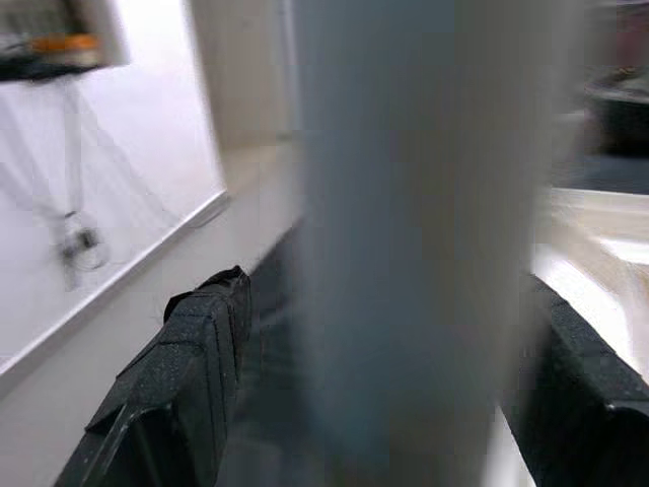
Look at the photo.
- depth from camera for pixel (553,408)
- Approx. 6.9 cm.
- depth from camera for pixel (171,387)
- Approx. 6.3 cm.
- depth from camera for pixel (193,434)
- Approx. 6.7 cm.
- depth from camera for pixel (179,354)
- Approx. 6.9 cm.
- depth from camera for pixel (598,392)
- Approx. 6.0 cm.
- depth from camera for pixel (172,401)
- Approx. 6.1 cm.
- Please compute the straight-line distance between pixel (193,434) and pixel (171,387).
- Approx. 1.0 cm.
- Give me the depth of pixel (158,380).
- Approx. 6.4 cm.
